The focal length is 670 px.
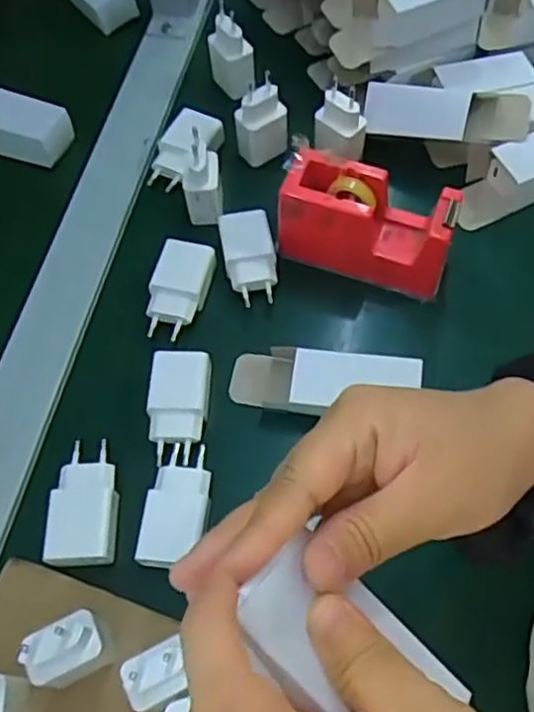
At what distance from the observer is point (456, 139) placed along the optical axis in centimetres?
54.3

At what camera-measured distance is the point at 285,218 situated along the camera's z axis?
50.4cm

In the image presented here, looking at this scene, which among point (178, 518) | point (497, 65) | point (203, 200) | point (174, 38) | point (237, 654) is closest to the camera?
point (237, 654)

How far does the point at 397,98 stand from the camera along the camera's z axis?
548mm

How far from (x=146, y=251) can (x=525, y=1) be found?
1.361 feet

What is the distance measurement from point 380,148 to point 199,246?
18.8 cm

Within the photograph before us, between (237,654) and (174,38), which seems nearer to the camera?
(237,654)

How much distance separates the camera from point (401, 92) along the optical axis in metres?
0.55

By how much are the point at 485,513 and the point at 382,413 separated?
0.05 metres

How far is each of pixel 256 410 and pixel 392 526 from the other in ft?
0.92

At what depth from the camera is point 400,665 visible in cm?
19.7

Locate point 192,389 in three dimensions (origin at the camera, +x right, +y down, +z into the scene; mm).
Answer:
(-51, 23, 473)

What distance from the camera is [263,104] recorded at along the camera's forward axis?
1.817ft

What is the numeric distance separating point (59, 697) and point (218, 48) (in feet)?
1.71

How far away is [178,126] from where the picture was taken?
577 millimetres

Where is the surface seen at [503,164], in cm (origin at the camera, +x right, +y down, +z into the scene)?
(19.7, -15.9, 54.6)

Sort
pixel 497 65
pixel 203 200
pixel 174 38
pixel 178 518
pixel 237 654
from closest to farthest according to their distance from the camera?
pixel 237 654 → pixel 178 518 → pixel 203 200 → pixel 497 65 → pixel 174 38

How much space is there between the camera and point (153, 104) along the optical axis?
639 mm

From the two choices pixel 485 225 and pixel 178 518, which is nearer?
pixel 178 518

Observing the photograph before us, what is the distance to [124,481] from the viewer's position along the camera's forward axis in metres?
0.46

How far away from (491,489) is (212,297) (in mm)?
329

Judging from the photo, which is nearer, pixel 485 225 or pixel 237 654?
pixel 237 654

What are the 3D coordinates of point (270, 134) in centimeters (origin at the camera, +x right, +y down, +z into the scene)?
(0.3, -18.6, 56.8)
